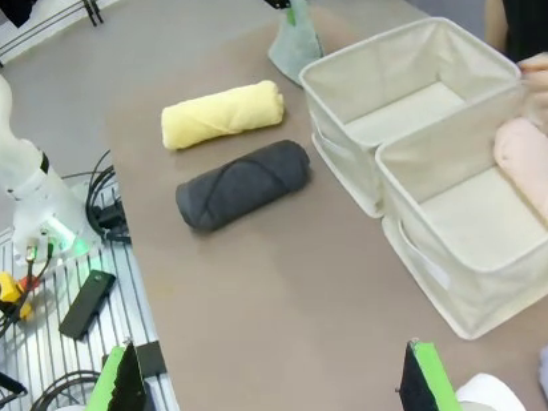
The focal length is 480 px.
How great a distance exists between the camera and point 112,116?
1.051m

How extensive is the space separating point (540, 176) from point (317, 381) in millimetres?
392

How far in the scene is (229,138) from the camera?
2.897 ft

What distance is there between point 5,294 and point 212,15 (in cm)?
278.8

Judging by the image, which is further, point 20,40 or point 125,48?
point 20,40

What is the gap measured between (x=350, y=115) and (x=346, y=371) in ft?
1.446

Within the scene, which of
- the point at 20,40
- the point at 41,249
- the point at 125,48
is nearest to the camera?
the point at 41,249

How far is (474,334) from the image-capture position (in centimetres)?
52.8

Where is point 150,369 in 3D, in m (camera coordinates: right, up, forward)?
(-0.207, -0.274, 0.765)

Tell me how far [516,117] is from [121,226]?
31.03 inches

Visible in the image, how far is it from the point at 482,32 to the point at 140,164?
220.9 centimetres

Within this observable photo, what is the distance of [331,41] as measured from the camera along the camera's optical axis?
1013 mm

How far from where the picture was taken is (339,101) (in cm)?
78.7

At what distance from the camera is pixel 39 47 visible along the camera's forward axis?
12.596 feet

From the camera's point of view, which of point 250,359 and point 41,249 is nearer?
point 250,359

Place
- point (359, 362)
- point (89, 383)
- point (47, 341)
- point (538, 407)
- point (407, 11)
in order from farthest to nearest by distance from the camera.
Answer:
point (407, 11) > point (47, 341) > point (89, 383) > point (359, 362) > point (538, 407)

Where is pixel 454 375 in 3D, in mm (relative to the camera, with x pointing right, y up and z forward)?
(211, -196, 513)

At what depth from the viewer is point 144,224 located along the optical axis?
2.628ft

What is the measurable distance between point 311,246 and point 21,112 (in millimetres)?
3121

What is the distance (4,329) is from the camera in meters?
0.874

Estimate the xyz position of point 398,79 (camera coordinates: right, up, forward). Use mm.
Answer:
(214, 218, 798)

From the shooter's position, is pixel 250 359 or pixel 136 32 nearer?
pixel 250 359

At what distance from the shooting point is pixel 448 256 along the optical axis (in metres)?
0.474
